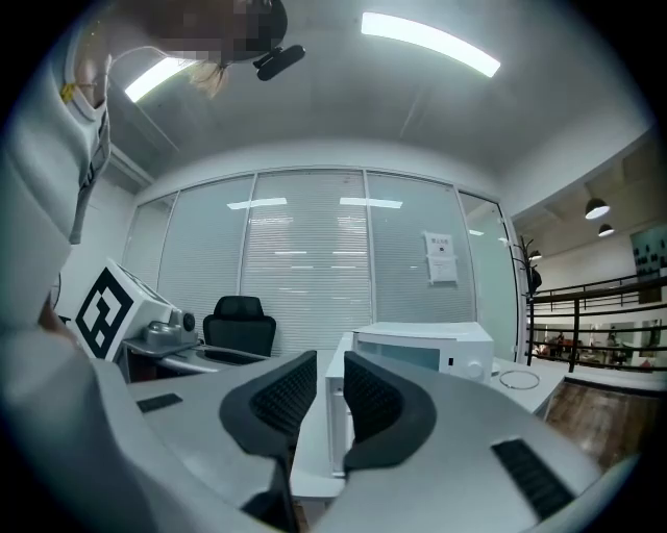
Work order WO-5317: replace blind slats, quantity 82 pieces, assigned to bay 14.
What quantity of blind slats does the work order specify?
The work order specifies 82 pieces.
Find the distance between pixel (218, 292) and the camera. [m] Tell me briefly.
I'd say 1.116 metres.
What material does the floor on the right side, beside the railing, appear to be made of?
The floor appears to be made of wood or a wood-look material.
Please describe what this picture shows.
The picture shows a fisheye view from a gripper with black-padded jaws in an office-like room, with a white microwave-like appliance on a white table, a chair, a partition with blinds, and a person partly visible at the left.
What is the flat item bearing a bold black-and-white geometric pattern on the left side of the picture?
It appears to be a fiducial marker on a white surface.
